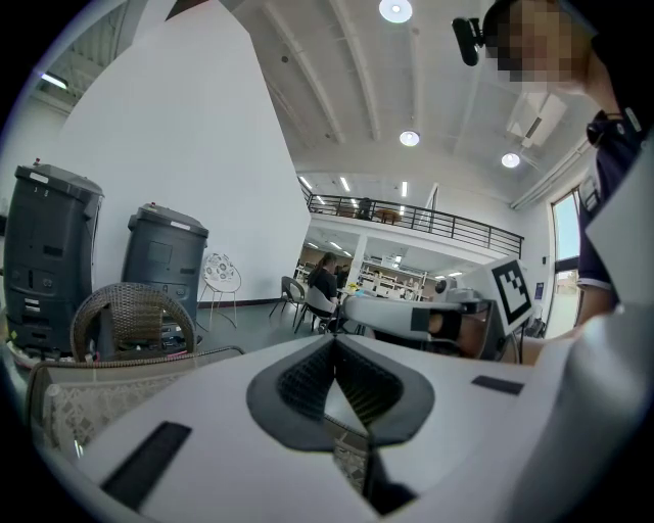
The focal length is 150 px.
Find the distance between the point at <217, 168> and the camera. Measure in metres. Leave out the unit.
1.401
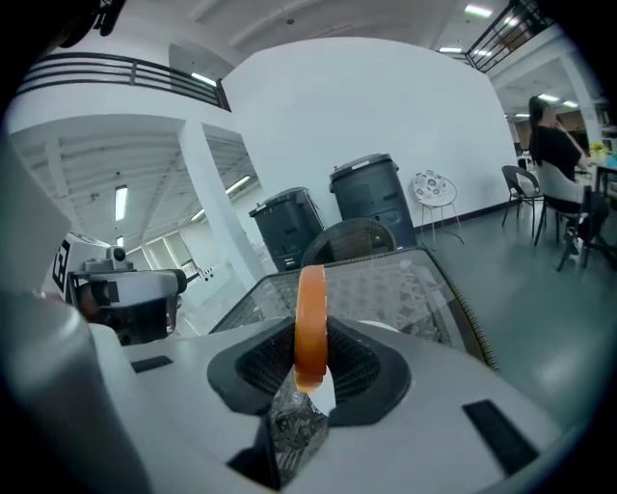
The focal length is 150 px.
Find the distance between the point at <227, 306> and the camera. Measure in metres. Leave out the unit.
2.662
